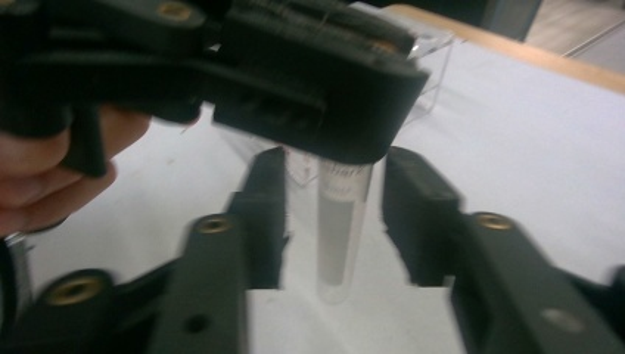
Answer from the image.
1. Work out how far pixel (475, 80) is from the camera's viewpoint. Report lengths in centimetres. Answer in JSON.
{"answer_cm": 34.5}
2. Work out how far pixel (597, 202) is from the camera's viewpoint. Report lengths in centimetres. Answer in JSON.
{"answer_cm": 22.5}
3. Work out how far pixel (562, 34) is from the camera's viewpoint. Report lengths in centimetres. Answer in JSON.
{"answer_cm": 208.0}
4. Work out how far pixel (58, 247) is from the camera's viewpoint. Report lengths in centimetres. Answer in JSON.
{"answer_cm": 20.8}
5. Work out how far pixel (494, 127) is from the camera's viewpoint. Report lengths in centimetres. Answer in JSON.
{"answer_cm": 28.8}
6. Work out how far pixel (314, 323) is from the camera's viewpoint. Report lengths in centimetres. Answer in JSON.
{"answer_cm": 17.2}
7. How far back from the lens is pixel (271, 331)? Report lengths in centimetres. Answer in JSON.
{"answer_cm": 17.0}
